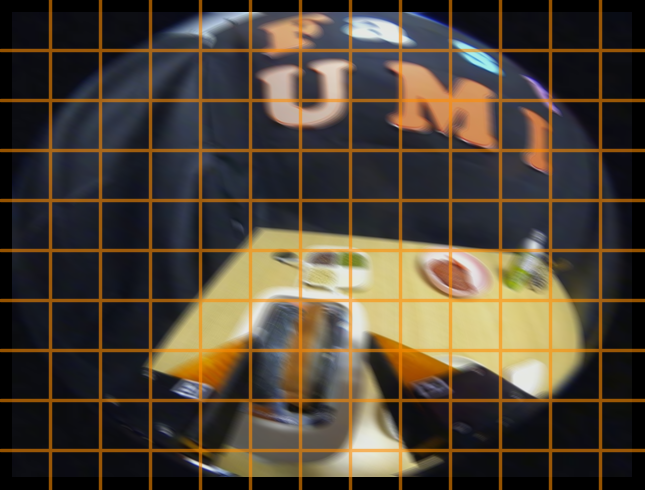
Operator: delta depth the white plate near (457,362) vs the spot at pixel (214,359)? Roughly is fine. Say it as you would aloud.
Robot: One hundred forty-seven millimetres.
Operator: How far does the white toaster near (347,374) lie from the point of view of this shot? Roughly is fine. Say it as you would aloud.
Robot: One hundred thirty-five millimetres.
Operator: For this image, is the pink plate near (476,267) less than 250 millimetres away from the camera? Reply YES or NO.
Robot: NO.
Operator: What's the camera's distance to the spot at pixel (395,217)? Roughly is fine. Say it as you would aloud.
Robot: Seven hundred three millimetres.
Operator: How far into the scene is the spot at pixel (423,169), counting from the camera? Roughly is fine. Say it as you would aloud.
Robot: Five hundred eighty-two millimetres.
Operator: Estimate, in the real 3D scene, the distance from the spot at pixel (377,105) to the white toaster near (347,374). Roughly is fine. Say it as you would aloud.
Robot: Seven hundred fourteen millimetres.
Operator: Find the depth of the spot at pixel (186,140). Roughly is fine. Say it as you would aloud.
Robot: Five hundred forty-five millimetres.
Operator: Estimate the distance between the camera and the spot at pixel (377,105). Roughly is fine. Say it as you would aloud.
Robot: Four hundred ninety-three millimetres.
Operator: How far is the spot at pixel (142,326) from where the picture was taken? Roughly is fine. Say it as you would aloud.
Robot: Five hundred forty-nine millimetres.
